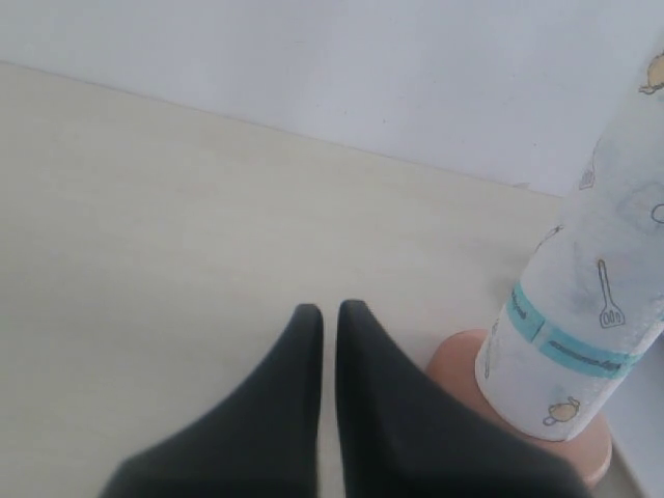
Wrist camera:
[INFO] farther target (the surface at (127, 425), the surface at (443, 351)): surface at (443, 351)
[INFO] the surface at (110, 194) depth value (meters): 0.457
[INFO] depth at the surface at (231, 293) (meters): 0.394
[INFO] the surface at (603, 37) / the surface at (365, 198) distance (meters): 0.345
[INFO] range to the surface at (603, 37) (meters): 0.615
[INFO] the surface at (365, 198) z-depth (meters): 0.582
